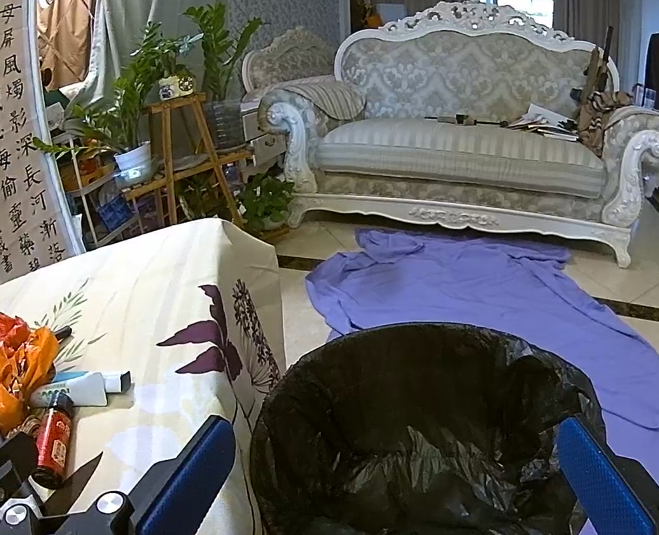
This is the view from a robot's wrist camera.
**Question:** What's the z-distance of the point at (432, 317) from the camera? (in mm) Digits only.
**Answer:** 1232

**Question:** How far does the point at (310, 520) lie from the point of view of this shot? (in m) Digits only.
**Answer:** 0.244

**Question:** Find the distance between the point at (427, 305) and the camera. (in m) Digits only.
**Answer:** 1.300

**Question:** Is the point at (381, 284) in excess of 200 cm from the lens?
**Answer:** no

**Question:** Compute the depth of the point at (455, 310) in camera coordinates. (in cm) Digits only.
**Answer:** 125.6

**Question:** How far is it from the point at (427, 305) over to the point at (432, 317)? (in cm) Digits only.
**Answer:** 7.5

